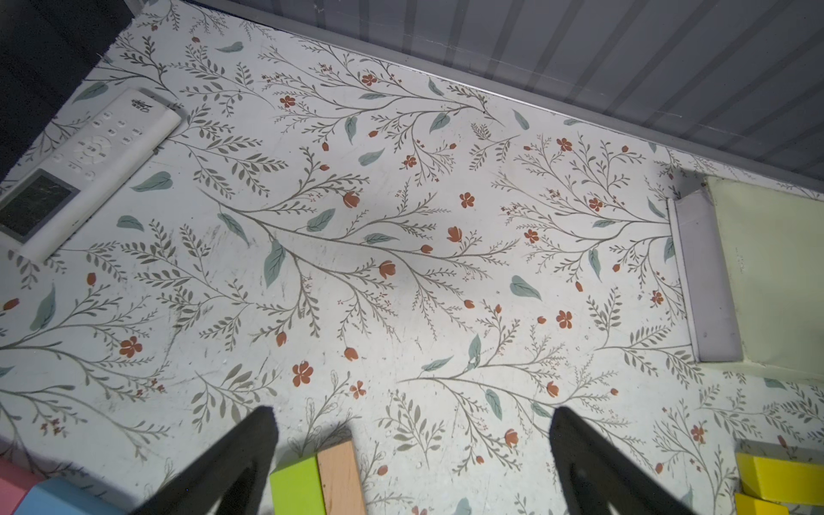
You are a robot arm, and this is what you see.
To separate the white remote control @ [90, 154] from the gripper, is it good advice to move the white remote control @ [90, 154] toward the camera image's right? Answer in JSON.

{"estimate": "no"}

If someone wants the gripper to touch the green block @ [296, 481], which way, left or right, should they move it in the camera's view? Answer in JSON.

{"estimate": "left"}

Which side of the white remote control @ [90, 154] would you tap to send it toward the middle of the picture, right or left? Answer in JSON.

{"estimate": "left"}

